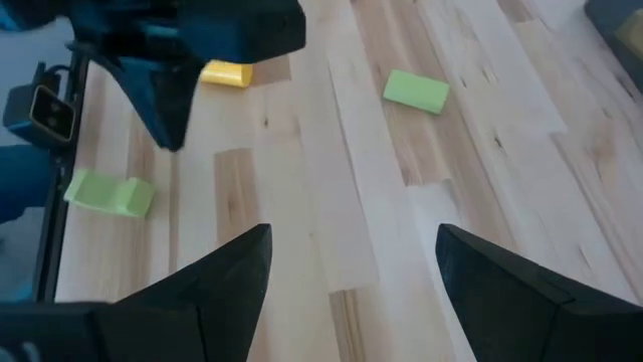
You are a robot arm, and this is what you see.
Compute the real length of the green block at x=415, y=91. Answer: 2.5 inches
how wide the green block at x=415, y=91 is? Answer: 1.3 inches
If I'm looking through this camera, how far away is the green block at x=415, y=91? Answer: 13.0 inches
